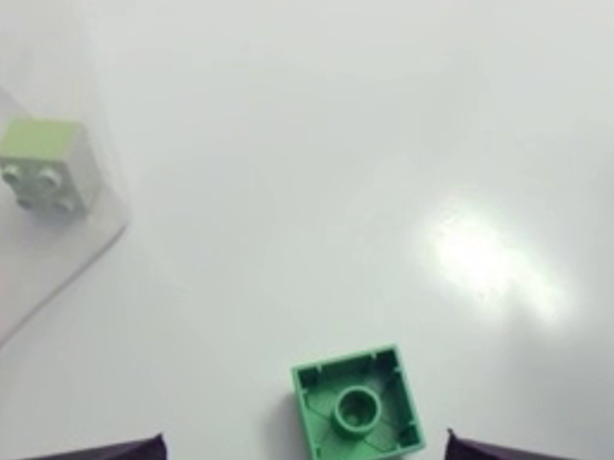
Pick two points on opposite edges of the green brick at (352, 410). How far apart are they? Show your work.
True span ≈ 3.2 cm
Edges: (303, 422), (410, 398)
Span in pixels = √((410 − 303)² + (422 − 398)²) = 110 px
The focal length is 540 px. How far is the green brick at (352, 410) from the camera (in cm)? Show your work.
Depth = focal length × true span ÷ span in pixels = 540 × 3.2 ÷ 110 = 15.7 cm
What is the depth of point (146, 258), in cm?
19.1
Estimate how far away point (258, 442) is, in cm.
16.7
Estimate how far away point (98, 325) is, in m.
0.181
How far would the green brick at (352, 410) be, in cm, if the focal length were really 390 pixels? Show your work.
Depth = focal length × true span ÷ span in pixels = 390 × 3.2 ÷ 110 = 11.3 cm
